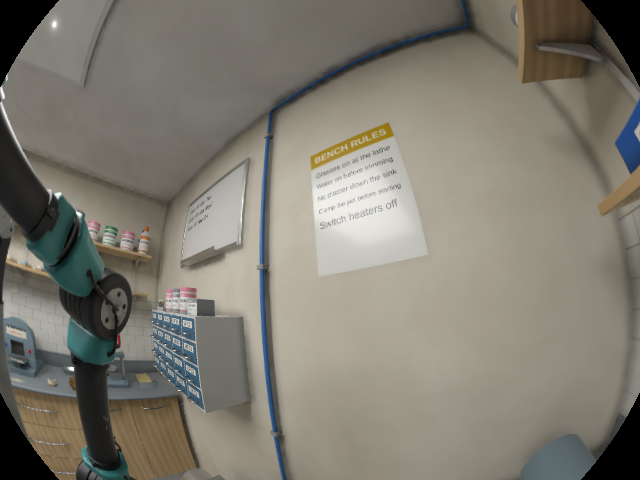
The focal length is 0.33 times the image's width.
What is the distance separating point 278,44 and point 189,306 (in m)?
1.110

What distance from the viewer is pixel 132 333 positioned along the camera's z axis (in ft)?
3.750

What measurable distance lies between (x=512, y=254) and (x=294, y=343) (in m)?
0.614

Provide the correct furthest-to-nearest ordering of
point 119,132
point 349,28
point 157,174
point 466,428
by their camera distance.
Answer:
1. point 157,174
2. point 119,132
3. point 349,28
4. point 466,428

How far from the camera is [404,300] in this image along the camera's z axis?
1.456 feet

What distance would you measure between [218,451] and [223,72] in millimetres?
1963

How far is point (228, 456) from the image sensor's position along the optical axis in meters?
0.623

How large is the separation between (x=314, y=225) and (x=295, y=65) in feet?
2.493

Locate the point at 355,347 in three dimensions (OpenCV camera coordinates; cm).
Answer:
(8.8, 26.6, 47.8)

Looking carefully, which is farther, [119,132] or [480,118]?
[119,132]

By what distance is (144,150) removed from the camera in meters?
1.022

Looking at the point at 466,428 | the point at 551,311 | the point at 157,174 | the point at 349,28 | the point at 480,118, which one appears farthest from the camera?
the point at 157,174

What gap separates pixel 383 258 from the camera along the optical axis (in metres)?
0.495

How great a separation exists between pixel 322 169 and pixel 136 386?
5.729 feet

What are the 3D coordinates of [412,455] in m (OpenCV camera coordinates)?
(0.233, 0.542, 0.302)

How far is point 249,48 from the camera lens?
2.019 ft

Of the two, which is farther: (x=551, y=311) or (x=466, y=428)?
(x=466, y=428)

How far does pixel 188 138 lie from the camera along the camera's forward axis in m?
1.051

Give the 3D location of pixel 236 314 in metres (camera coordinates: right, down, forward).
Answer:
(-0.325, 0.290, 0.755)

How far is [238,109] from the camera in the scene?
93.9 cm

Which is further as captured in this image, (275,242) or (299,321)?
(275,242)

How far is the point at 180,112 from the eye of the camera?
33.56 inches

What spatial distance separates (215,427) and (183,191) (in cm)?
171.8
